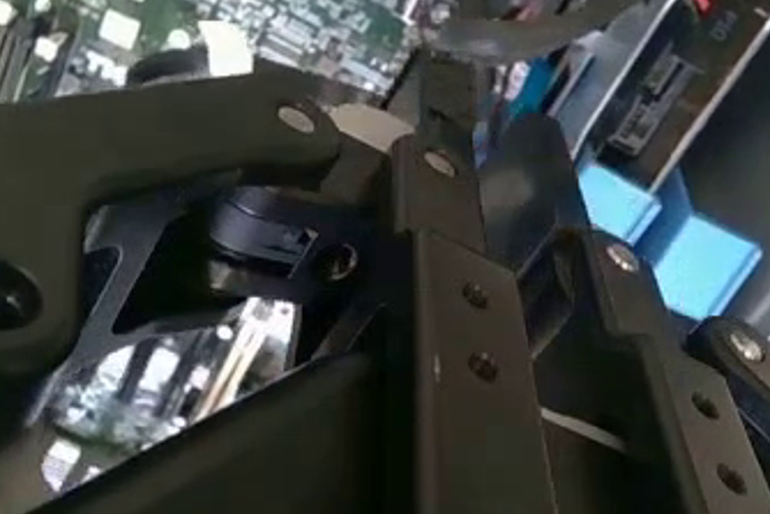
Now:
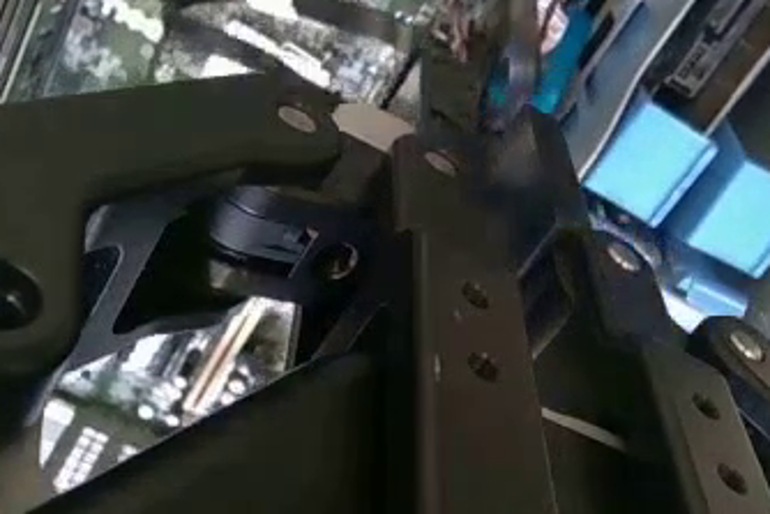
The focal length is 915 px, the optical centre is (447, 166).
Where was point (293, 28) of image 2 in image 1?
hidden
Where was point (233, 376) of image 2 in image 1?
hidden
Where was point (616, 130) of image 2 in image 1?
hidden
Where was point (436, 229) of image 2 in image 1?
on the gripper
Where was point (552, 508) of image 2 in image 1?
on the gripper
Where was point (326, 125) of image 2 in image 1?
on the gripper
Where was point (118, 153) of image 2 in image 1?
on the gripper
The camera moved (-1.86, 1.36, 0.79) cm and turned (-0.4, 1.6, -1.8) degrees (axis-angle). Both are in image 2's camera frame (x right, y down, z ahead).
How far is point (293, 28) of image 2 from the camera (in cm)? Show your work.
In image 1: hidden, so can't triangulate
Estimated depth ≈ 34.8 cm
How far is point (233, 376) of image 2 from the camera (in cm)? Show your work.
In image 1: hidden, so can't triangulate
Estimated depth ≈ 41.7 cm
